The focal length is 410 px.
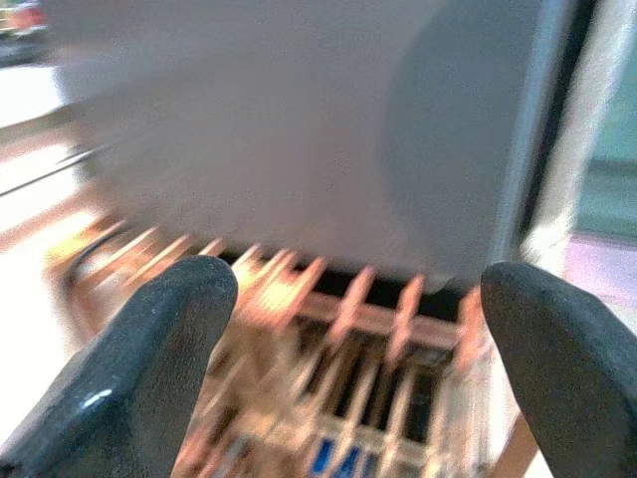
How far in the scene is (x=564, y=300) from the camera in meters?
0.07

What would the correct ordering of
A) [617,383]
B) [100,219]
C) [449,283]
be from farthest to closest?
[100,219] → [449,283] → [617,383]

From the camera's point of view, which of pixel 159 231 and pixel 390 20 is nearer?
pixel 390 20

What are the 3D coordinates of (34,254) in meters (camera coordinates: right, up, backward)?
(-0.308, -0.017, -0.433)

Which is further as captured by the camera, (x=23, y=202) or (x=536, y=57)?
(x=23, y=202)

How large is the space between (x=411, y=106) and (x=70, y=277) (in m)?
0.41

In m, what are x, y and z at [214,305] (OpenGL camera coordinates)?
(-0.023, -0.014, -0.089)

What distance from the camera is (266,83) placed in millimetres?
319

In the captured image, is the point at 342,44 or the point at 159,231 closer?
the point at 342,44

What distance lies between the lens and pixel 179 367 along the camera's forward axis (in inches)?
2.81

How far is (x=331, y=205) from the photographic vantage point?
364mm

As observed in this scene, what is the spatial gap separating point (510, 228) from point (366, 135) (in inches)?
5.27

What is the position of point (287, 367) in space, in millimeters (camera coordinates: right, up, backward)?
(-35, -131, -411)

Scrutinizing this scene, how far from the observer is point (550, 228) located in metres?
0.31

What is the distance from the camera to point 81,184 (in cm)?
46.4

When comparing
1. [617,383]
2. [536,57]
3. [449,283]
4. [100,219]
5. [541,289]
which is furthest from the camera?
[100,219]

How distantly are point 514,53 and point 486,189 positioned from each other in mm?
96

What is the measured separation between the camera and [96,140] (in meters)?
0.43

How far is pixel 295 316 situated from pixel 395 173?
154 millimetres

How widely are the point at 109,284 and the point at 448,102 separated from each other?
413mm

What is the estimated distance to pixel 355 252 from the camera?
1.264 ft

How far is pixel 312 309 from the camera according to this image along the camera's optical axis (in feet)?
1.23

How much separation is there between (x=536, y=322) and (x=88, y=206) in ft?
1.69
